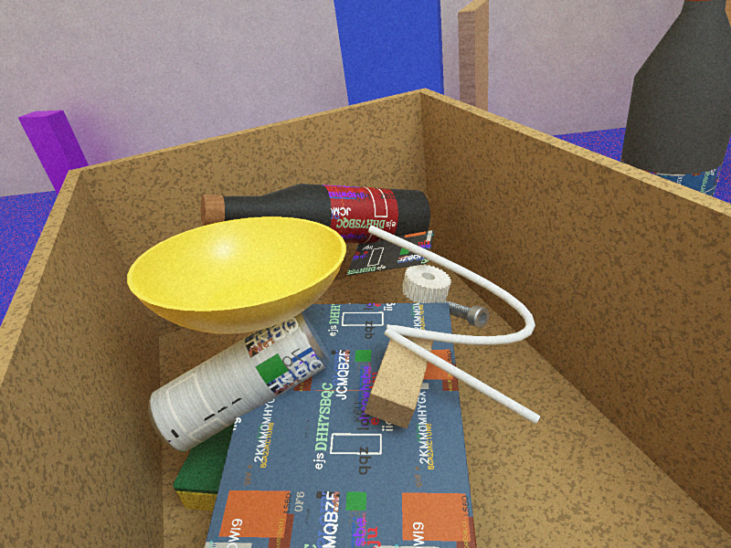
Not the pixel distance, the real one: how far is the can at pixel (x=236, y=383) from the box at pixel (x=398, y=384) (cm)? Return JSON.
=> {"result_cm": 11.9}
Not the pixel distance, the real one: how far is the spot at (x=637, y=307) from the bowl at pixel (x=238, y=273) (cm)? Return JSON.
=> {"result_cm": 31.7}
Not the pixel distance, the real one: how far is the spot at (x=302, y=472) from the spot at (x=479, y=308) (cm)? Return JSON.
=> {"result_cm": 19.7}
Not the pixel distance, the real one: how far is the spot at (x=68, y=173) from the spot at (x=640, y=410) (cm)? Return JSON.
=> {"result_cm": 55.7}
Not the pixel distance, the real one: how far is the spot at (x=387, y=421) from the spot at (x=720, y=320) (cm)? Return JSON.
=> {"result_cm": 21.8}
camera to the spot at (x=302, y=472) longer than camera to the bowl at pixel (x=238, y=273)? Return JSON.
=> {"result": false}
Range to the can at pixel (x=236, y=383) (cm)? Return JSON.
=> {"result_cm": 36.0}
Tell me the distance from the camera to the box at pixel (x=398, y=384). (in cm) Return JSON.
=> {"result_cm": 34.5}
